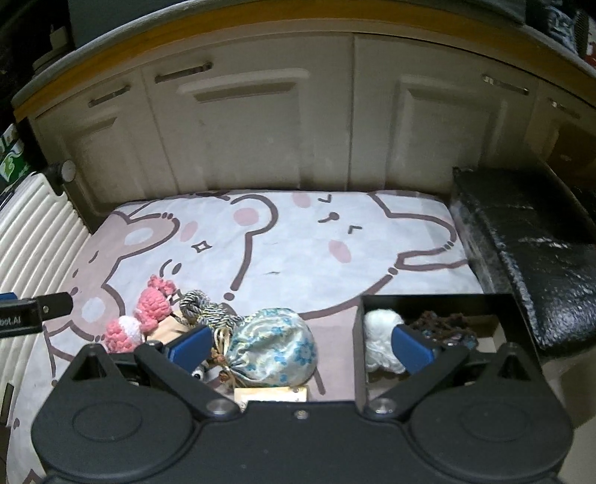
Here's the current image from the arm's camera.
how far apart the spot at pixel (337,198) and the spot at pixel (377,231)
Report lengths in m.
approx. 0.101m
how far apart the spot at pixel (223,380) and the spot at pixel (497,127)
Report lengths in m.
approx. 0.582m
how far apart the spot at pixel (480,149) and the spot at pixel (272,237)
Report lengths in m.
approx. 0.418m
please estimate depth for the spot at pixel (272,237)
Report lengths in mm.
approx. 433mm
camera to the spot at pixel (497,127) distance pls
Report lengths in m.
approx. 0.377m
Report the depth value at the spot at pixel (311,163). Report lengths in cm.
approx. 48.2cm
